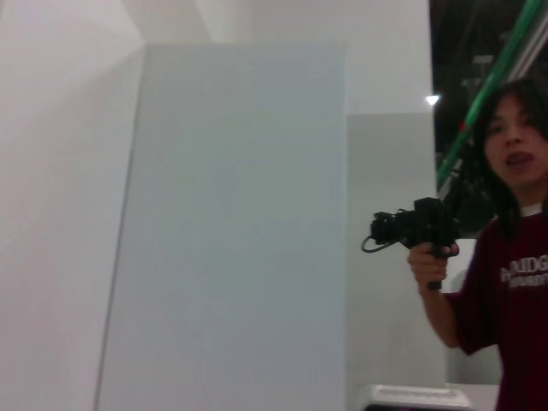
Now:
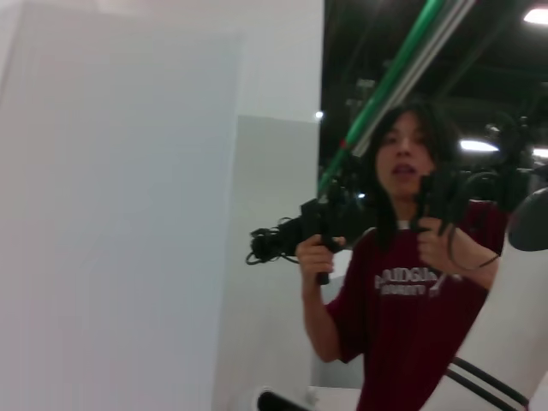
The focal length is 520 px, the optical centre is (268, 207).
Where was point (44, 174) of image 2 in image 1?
[178, 194]
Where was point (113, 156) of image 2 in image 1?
[234, 172]
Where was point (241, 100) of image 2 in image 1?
[349, 98]
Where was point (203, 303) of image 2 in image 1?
[327, 304]
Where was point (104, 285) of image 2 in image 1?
[237, 291]
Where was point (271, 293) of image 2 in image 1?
[396, 289]
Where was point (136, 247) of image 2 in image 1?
[261, 255]
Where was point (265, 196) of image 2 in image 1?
[380, 192]
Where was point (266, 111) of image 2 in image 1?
[375, 106]
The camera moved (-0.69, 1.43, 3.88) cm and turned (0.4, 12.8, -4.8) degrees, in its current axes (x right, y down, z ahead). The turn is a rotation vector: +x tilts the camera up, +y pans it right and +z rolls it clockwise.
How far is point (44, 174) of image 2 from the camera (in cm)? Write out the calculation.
In image 1: (178, 194)
Lens distortion: small
Without the rotation = (178, 194) rotated by (-0.4, -12.8, 4.8) degrees = (53, 184)
Parallax in y = 184 - 174 = 10 px
Pixels from centre = 184 - 207 = -23 px
Depth = (focal length · move down - pixels from centre · move ahead) / parallax = (520 · 1.43 - (-23) · 3.88) / 10 = (743.6 - (-89.24)) / 10 = 832.84 / 10 = 83.3 cm
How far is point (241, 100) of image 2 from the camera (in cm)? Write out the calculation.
In image 1: (349, 98)
Lens distortion: small
Without the rotation = (349, 98) rotated by (-0.4, -12.8, 4.8) degrees = (241, 105)
Parallax in y = 105 - 100 = 5 px, too small to triangulate
Depth ≈ 209.2 cm
